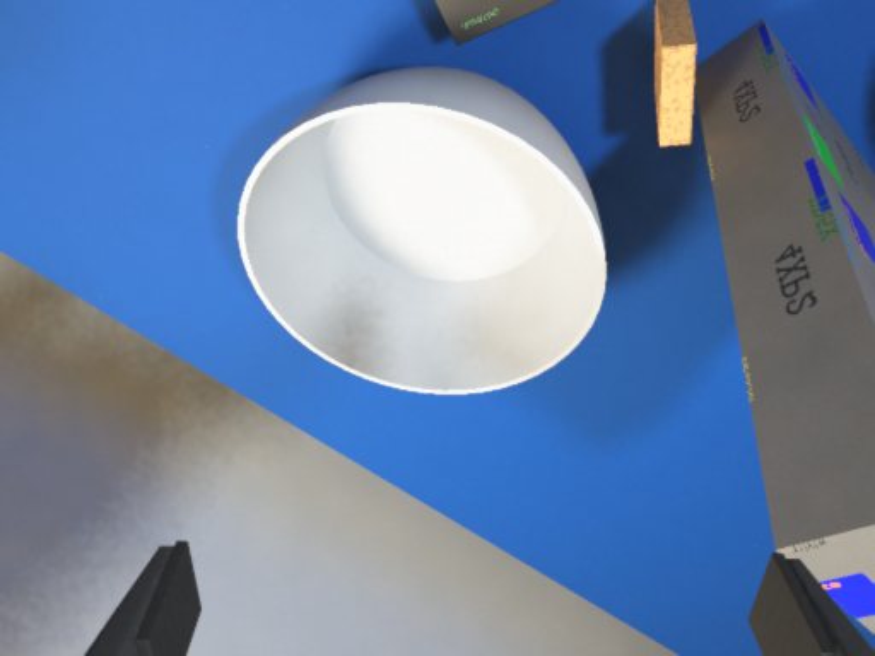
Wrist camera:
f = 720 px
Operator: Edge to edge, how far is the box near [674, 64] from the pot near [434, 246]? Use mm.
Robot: 36 mm
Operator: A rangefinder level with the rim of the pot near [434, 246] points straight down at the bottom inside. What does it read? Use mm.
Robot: 76 mm
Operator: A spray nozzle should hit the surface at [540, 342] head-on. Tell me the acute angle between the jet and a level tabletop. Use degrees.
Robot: 8 deg
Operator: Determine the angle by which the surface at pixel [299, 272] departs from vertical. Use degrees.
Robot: 13 deg
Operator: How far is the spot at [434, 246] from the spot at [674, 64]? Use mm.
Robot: 192 mm
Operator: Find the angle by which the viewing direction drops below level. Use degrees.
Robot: 44 deg
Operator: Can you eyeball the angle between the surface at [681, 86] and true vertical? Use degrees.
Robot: 90 deg
